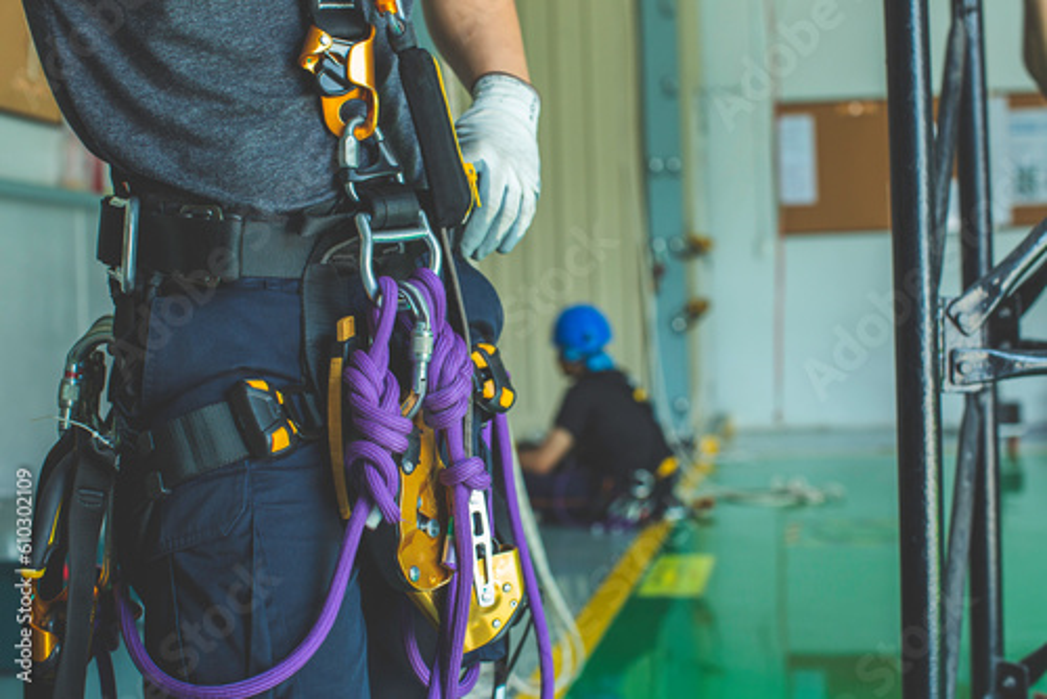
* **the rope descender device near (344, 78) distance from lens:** 129.4 cm
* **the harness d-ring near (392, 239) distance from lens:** 130.5 cm
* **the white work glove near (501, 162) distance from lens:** 142.3 cm
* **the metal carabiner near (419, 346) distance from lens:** 127.9 cm
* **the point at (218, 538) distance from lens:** 123.5 cm
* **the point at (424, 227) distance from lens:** 132.2 cm
